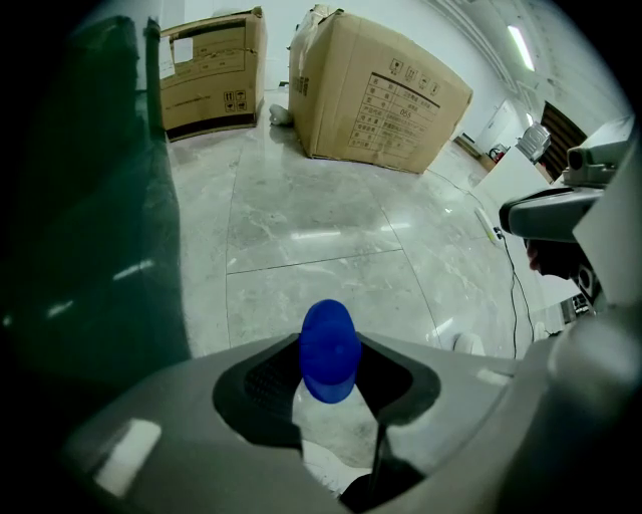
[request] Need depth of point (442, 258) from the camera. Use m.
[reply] ~0.369 metres.
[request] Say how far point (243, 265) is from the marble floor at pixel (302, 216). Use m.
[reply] ~0.163 metres.
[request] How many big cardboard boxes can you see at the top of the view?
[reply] There are two big cardboard boxes.
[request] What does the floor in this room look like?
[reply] It is a shiny, pale grey tiled floor with a marble-like pattern.
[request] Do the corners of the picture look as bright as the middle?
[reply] No, the corners are dark, while the middle is brightly lit.
